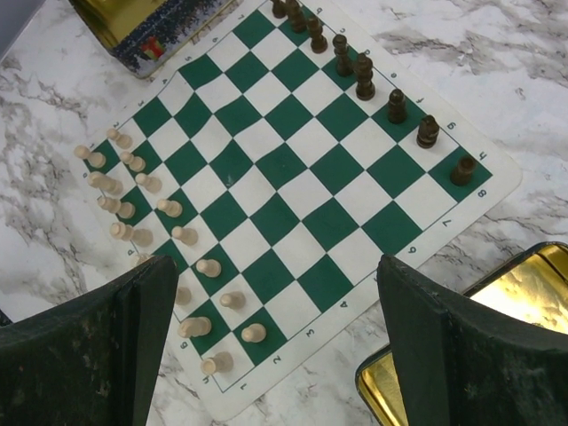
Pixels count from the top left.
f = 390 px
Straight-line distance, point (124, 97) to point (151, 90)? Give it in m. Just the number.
0.036

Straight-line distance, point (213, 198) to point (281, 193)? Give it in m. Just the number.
0.070

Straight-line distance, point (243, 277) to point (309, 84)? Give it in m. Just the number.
0.198

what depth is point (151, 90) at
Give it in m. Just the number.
0.433

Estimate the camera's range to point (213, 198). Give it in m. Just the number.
0.380

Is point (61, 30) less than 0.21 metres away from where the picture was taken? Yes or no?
no

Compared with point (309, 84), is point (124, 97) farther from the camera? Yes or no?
yes

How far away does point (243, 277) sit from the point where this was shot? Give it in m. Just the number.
0.352

